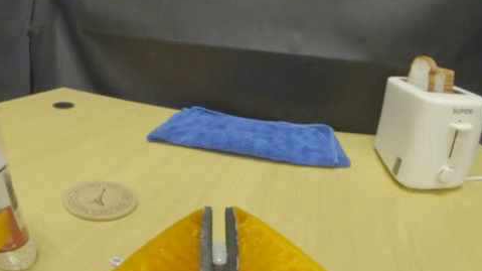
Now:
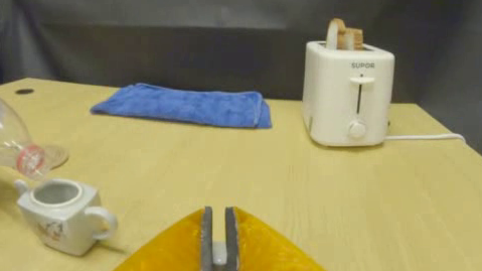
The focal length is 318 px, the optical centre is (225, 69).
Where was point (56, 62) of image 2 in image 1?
[97, 74]
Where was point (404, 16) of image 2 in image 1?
[480, 54]
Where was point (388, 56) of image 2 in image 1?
out of view
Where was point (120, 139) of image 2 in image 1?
[191, 177]
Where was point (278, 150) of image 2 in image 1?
[360, 192]
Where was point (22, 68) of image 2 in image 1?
[57, 76]
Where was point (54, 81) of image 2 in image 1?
[95, 94]
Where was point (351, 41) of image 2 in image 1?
[441, 82]
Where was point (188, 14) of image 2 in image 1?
[258, 35]
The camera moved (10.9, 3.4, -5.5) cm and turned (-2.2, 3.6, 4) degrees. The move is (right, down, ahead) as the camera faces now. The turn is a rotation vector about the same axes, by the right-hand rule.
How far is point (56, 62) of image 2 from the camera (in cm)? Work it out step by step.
In image 1: (97, 74)
Lens distortion: too large to triangulate
Estimated depth ~ 91.5 cm
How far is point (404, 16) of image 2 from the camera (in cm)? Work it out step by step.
In image 1: (480, 54)
Lens distortion: too large to triangulate
Estimated depth ~ 56.7 cm
